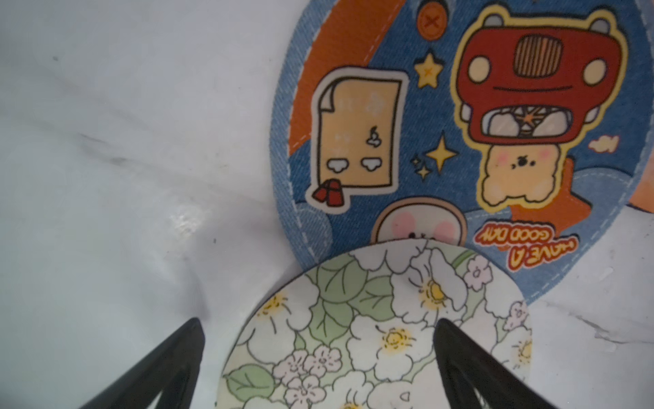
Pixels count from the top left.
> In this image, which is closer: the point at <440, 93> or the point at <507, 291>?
the point at <440, 93>
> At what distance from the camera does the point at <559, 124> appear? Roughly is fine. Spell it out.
ten centimetres
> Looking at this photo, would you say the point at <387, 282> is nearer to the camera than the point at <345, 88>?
no
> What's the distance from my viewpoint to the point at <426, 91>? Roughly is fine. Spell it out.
nine centimetres
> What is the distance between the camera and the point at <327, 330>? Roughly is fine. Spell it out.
eleven centimetres
